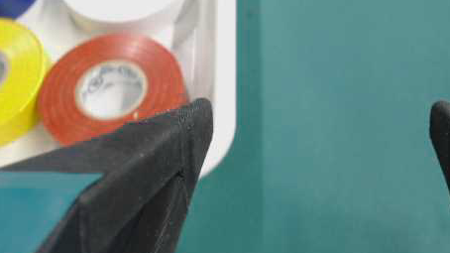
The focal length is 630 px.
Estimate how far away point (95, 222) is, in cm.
10.1
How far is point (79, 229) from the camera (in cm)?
9.6
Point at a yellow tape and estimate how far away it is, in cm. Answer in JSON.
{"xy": [23, 63], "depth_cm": 33.3}
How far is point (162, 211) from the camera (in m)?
0.138
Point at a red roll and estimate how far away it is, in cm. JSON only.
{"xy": [118, 78], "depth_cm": 34.5}
